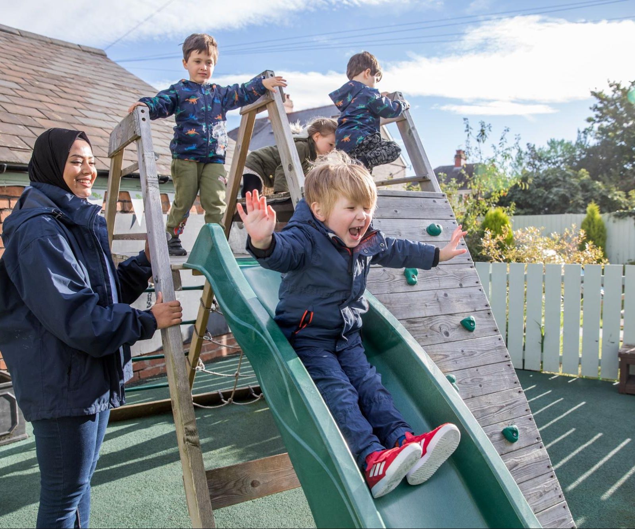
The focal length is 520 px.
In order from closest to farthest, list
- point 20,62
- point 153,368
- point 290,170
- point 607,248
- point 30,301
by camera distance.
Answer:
point 30,301 < point 290,170 < point 153,368 < point 20,62 < point 607,248

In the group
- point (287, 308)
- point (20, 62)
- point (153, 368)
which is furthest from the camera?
point (20, 62)

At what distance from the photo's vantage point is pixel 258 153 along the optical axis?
4438mm

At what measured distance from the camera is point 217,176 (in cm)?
371

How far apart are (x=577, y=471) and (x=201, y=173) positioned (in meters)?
3.30

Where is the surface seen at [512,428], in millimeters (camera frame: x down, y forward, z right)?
(877, 2793, 1043)

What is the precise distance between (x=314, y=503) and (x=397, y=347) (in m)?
0.79

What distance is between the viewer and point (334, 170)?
210 cm

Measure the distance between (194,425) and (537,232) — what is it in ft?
23.8

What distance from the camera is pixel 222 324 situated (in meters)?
7.12

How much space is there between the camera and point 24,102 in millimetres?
6176

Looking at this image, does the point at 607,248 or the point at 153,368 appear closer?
the point at 153,368

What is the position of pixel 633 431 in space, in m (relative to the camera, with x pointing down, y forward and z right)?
(1.35, 4.22, 2.55)

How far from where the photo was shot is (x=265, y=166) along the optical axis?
14.7ft

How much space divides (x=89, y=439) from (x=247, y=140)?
7.26ft

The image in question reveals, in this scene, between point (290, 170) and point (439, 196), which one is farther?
point (439, 196)

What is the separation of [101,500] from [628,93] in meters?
39.1

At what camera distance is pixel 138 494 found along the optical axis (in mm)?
3307

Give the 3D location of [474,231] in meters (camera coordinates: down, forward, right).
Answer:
(-0.63, 9.90, 2.97)

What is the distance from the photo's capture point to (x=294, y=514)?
120 inches

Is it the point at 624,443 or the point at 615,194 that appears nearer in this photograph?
the point at 624,443

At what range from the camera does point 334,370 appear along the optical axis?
2.04 meters

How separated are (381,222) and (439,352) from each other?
2.81ft
